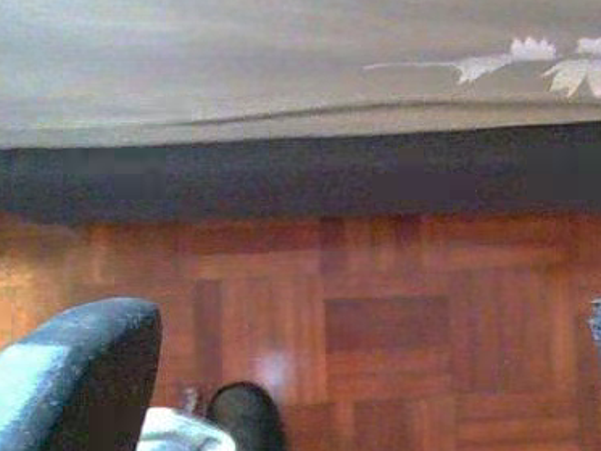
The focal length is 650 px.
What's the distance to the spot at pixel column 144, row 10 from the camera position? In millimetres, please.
303 mm
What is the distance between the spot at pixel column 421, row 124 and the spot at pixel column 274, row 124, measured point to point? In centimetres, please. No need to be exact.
9 cm
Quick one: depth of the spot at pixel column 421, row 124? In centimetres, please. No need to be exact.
41 cm
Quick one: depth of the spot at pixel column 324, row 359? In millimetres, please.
667 mm
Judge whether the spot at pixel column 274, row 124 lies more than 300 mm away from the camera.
yes
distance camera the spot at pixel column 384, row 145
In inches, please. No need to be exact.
17 in
